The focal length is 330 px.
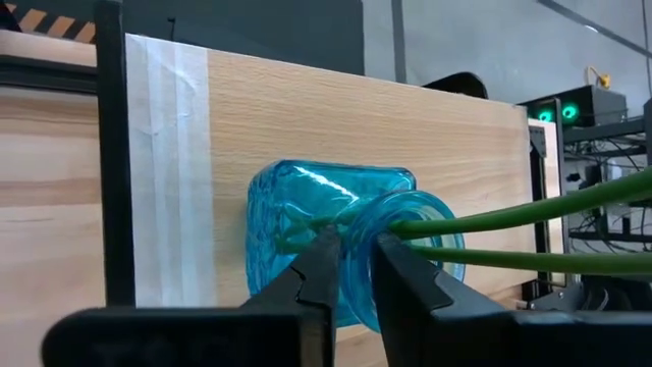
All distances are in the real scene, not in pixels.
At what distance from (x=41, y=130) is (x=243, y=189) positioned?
20.1 centimetres

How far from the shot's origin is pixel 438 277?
71 millimetres

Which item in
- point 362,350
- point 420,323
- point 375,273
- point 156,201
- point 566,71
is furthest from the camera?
point 566,71

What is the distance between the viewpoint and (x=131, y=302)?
14.6 centimetres

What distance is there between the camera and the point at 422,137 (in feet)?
0.96

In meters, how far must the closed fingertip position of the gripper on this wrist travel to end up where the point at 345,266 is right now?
0.009

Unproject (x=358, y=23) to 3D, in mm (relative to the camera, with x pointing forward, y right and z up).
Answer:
(1344, 122, 662)

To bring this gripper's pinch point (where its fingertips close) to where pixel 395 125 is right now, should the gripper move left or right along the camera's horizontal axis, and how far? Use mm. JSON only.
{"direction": "right", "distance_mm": 46}

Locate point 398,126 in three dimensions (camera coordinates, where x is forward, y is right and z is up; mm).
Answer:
(279, 60, 50)

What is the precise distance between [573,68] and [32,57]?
10.235ft

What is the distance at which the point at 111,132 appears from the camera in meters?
0.14

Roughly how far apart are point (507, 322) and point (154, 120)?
7.65 inches

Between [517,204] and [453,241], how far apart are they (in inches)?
11.86

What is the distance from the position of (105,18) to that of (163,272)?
0.420 feet

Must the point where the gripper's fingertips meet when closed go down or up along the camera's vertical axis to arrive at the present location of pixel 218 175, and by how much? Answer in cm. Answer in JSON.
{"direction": "up", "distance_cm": 2.5}

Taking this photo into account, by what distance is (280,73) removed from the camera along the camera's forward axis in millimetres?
226

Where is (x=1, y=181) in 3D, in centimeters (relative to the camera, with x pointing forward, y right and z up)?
(25.7, -25.7, 0.3)

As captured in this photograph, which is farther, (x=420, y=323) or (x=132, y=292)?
(x=132, y=292)

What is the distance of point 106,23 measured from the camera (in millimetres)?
147

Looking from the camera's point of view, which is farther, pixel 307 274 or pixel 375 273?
pixel 375 273

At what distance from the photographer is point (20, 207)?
262 millimetres

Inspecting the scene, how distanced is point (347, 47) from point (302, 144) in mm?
1179

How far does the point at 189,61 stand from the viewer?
0.20 m

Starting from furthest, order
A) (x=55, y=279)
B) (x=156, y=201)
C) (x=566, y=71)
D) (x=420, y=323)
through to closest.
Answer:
(x=566, y=71) → (x=55, y=279) → (x=156, y=201) → (x=420, y=323)

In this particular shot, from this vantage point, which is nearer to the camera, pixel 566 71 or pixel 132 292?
pixel 132 292

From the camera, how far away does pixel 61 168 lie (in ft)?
0.91

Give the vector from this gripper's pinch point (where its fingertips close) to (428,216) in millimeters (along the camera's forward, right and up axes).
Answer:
(7, 25, 8)
